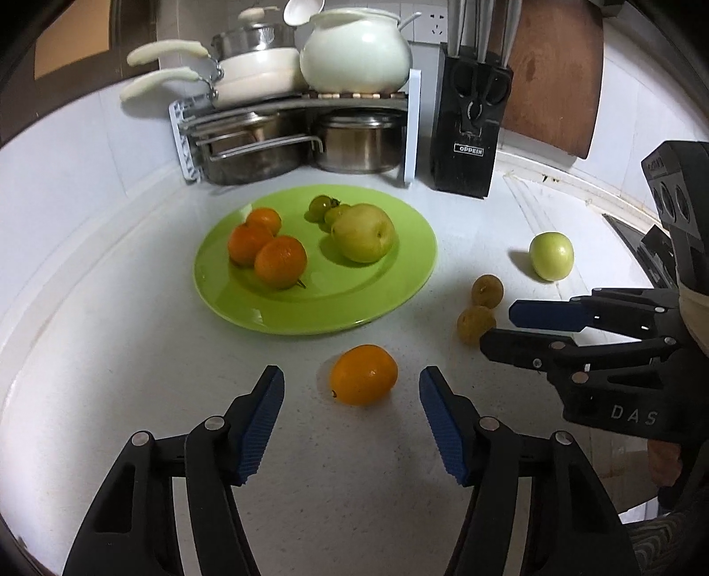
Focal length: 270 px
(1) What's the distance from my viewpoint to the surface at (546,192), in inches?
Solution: about 15.9 in
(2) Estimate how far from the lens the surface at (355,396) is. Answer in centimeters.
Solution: about 13.6 cm
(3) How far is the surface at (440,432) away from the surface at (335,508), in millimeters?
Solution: about 75 mm
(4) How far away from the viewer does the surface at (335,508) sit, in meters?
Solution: about 0.110 m
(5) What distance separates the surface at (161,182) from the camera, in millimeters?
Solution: about 360 mm
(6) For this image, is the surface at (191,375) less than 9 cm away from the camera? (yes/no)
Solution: no
